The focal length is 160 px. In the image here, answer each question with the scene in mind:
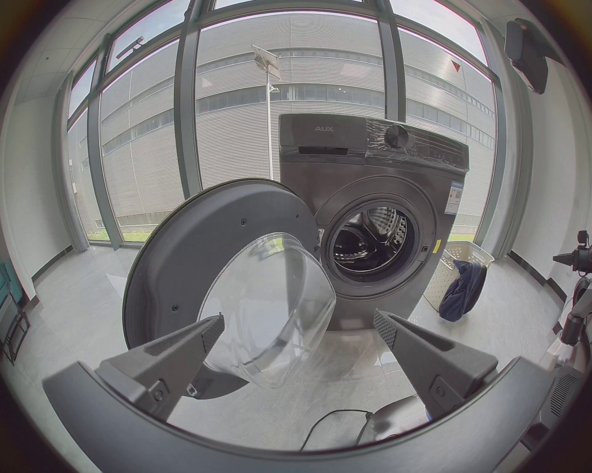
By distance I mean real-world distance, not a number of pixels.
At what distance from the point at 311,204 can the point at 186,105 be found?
1.227 m

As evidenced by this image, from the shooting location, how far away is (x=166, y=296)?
12.9 centimetres

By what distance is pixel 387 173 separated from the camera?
368mm

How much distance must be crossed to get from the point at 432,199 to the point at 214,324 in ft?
1.886

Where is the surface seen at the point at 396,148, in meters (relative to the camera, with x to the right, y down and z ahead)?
(0.253, -0.219, 0.329)

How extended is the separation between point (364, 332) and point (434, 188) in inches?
26.83

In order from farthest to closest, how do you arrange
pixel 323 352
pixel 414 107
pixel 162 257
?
pixel 414 107, pixel 323 352, pixel 162 257

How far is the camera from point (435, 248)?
1.492 feet

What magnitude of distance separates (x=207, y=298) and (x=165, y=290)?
0.184 feet

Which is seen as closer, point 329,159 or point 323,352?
point 329,159

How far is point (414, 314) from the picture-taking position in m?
0.714

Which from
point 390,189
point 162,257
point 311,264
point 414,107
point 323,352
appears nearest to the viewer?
point 162,257

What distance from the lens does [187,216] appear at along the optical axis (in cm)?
14.6

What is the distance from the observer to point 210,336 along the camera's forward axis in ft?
0.261

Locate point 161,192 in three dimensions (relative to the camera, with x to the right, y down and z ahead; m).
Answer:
(-1.221, -0.404, 1.172)

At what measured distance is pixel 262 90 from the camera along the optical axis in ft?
2.770

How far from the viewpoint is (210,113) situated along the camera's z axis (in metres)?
0.912

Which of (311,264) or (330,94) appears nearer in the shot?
(311,264)

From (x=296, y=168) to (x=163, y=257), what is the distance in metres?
0.346

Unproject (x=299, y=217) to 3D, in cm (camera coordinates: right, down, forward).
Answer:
(0.9, -3.6, 31.3)

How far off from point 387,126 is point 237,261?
450mm

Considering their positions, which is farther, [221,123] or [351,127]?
[221,123]

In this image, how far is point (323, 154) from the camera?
361mm
